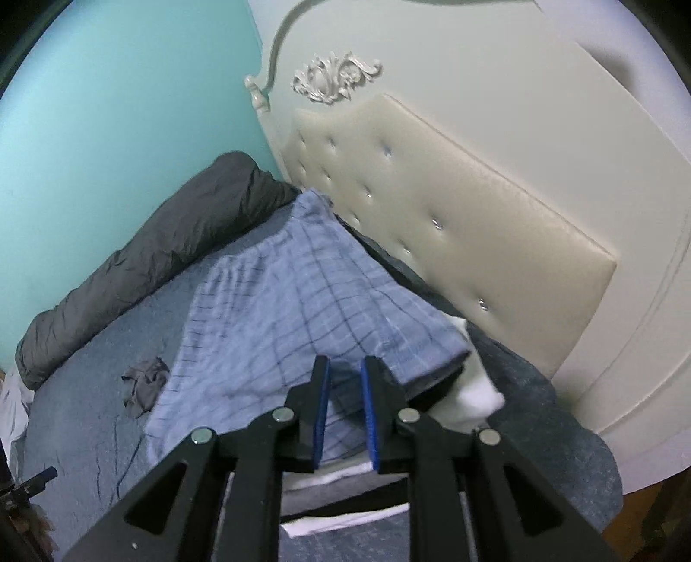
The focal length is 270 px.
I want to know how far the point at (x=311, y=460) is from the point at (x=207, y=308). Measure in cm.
21.4 cm

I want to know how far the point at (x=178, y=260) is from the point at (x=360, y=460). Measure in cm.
96.2 cm

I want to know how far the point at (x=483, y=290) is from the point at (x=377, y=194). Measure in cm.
26.5 cm

